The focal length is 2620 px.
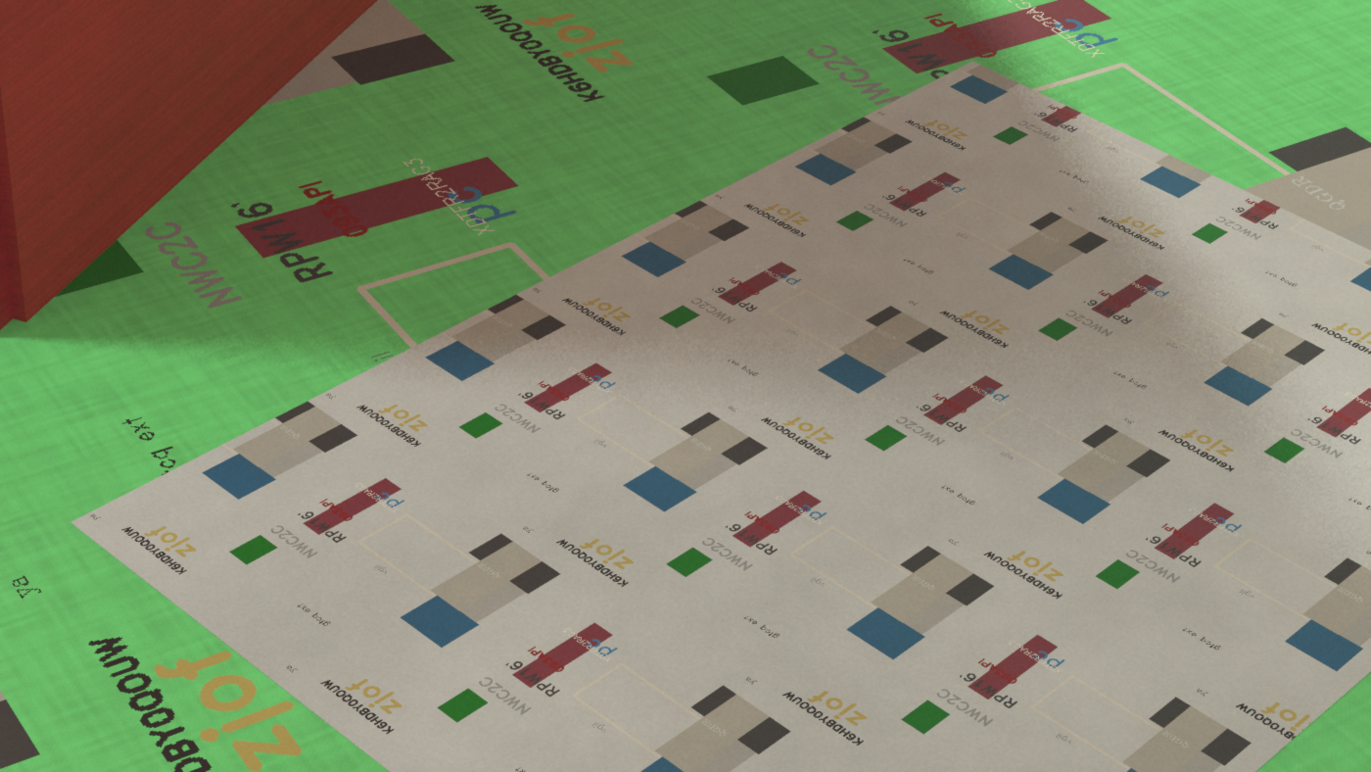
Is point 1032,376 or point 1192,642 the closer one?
point 1192,642

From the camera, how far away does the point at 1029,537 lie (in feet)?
1.803

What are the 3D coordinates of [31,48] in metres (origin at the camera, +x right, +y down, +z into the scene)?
(-0.141, -0.073, 0.564)

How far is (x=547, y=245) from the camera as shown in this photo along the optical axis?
63.0 cm

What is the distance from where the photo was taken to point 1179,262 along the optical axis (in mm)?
640

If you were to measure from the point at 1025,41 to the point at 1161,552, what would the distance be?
0.222 meters

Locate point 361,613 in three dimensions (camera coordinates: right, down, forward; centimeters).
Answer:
(-6.4, 4.5, 51.8)

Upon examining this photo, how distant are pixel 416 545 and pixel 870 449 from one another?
0.339 feet

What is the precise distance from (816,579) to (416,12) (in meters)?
0.256

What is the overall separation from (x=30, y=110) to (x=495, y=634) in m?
0.161

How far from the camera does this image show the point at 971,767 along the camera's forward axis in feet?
1.616

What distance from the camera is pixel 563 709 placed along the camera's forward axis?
499 millimetres

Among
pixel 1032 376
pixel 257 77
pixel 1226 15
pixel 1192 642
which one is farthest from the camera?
pixel 1226 15

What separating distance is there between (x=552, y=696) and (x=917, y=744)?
70 mm

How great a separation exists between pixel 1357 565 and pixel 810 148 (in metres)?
0.193

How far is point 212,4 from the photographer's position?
2.087 ft

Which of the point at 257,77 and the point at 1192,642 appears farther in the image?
the point at 257,77

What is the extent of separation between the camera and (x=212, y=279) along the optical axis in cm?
61.0

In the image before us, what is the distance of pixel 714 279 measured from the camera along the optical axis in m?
0.622

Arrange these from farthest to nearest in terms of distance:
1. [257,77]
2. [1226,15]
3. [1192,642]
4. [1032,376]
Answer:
[1226,15] → [257,77] → [1032,376] → [1192,642]

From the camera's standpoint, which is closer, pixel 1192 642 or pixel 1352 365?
pixel 1192 642

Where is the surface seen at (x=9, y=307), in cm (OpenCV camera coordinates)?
(-15.2, -1.8, 59.0)

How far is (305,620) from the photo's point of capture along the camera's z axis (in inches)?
20.29
